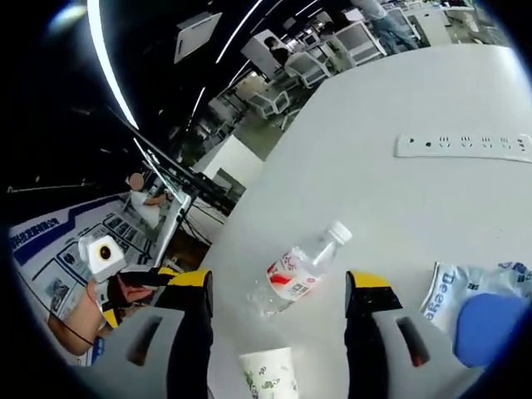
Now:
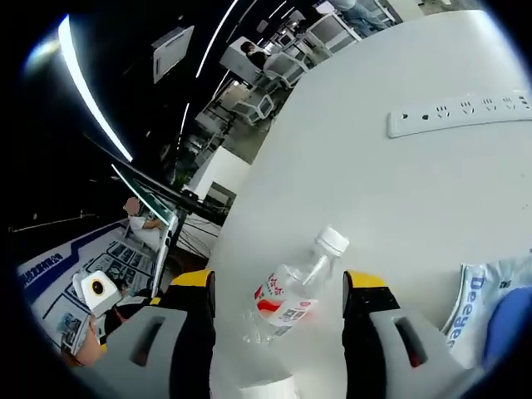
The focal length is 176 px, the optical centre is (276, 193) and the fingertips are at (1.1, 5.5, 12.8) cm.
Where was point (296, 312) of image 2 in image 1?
[302, 286]
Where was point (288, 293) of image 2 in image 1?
[299, 269]
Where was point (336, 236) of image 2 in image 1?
[343, 229]
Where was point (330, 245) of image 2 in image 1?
[337, 235]
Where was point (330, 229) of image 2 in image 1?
[338, 223]
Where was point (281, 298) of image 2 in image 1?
[293, 273]
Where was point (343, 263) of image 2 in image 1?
[342, 257]
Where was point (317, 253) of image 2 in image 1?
[326, 241]
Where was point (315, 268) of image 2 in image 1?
[323, 251]
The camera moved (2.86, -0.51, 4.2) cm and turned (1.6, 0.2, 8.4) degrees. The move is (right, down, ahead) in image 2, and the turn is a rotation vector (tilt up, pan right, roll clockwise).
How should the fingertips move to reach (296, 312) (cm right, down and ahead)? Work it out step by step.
In image 1: (302, 286)
Lens distortion: too large to triangulate
Estimated depth ≈ 14.4 cm
Right of the camera ≈ 2.0 cm
Down from the camera ≈ 11.7 cm
Offset = (right, down, depth) − fingertips = (2.0, 11.7, 14.4) − (1.1, 5.5, 12.8) = (0.9, 6.2, 1.6) cm
Between the fingers? no
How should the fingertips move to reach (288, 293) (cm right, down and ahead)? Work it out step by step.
In image 1: (299, 269)
Lens distortion: too large to triangulate
Estimated depth ≈ 14.5 cm
Right of the camera ≈ 1.1 cm
Down from the camera ≈ 9.3 cm
Offset = (right, down, depth) − fingertips = (1.1, 9.3, 14.5) − (1.1, 5.5, 12.8) = (0.0, 3.8, 1.7) cm
Between the fingers? no
